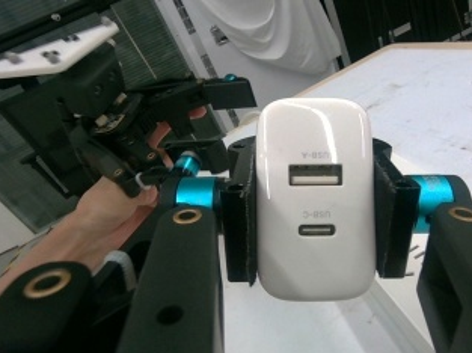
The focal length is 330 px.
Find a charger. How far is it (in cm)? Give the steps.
Position in the image: (314, 219)
Edge pixels: (313, 98), (317, 300)
Size in the image = sqrt((317 - 313)^2 + (300 - 98)^2) = 202 px
Actual size ≈ 6.0 cm
Distance = focal length * actual size / size in the image = 330 * 6.0 / 202 = 9.8 cm
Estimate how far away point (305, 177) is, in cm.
9.6
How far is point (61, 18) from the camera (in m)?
1.00
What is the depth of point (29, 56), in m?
0.21
